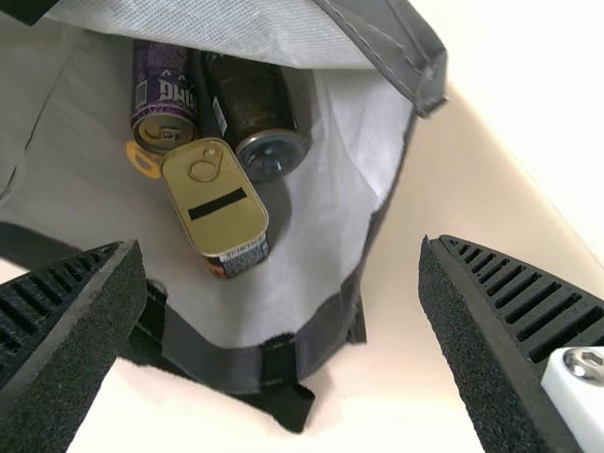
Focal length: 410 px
Work out how far the point at <504, 50> is from the camera's viewpoint. Use centimeters. Round it. Answer: roughly 34 centimeters
Is the point at <447, 181> out past 50 centimeters from the camera? (Y/N) Answer: N
What is the true 3D distance from the point at <228, 402> to the point at <447, 181> in centimeters? Round it. Answer: roughly 25 centimeters
the depth at the point at <317, 237> in centimeters? Round it. Answer: roughly 32 centimeters
